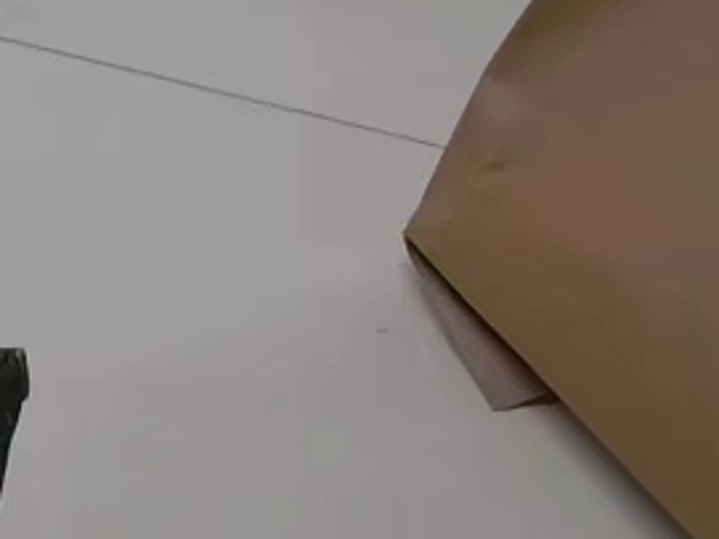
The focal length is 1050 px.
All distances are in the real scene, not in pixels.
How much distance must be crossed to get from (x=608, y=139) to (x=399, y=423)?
0.08 m

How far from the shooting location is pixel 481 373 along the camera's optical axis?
0.875 feet

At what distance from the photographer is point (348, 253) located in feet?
0.99

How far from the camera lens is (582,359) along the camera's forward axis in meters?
0.24

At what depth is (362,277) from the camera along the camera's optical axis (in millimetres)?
294

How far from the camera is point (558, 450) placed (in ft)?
0.81

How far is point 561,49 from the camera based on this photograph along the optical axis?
26.9cm

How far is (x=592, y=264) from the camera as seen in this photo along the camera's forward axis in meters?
0.25

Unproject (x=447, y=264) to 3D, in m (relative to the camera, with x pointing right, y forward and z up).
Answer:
(0.023, 0.283, 0.001)

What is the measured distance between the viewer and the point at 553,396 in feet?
0.87

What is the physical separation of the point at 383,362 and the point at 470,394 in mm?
23

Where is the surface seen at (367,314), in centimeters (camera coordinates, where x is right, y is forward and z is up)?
(0.2, 28.0, -1.2)

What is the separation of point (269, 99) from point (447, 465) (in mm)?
176

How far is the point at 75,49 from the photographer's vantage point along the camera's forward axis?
0.38 m

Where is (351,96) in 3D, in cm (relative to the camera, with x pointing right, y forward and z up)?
(-0.3, 38.0, 6.2)
